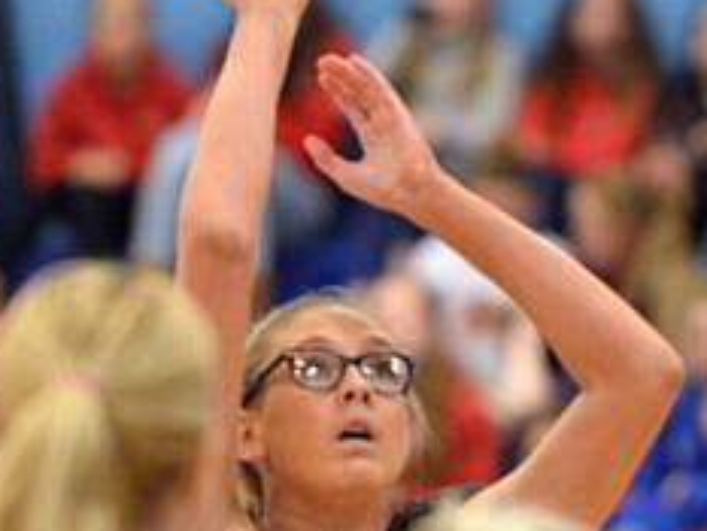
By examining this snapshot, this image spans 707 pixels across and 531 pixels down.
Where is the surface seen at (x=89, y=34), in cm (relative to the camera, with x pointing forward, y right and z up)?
(2143, -77, 68)

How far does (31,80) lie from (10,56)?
0.51 ft

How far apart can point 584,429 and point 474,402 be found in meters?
9.47

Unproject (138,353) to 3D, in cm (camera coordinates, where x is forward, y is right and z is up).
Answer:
(595, -18, -7)

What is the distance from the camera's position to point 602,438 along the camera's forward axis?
7.98m

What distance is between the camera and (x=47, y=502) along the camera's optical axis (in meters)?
5.82

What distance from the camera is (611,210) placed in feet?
60.2

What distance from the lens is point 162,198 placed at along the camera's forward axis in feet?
65.6

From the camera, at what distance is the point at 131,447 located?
5.92 meters

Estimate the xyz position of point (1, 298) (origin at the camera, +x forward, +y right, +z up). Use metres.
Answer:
(20.20, -0.97, -0.09)

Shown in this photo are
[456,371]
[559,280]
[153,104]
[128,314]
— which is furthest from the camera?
[153,104]

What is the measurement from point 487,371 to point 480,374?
50 millimetres

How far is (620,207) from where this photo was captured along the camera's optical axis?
1839 centimetres

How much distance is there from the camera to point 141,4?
69.7 ft

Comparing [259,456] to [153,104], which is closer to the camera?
[259,456]

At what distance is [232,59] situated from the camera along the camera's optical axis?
301 inches

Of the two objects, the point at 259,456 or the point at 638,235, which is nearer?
the point at 259,456

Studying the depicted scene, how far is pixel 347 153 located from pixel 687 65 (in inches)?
41.7

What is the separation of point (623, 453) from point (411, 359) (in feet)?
0.85

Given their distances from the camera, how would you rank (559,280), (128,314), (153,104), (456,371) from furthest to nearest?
(153,104) > (456,371) > (559,280) > (128,314)

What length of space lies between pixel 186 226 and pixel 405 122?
0.54 m

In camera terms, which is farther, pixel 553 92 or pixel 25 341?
pixel 553 92

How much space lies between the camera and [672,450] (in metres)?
17.7
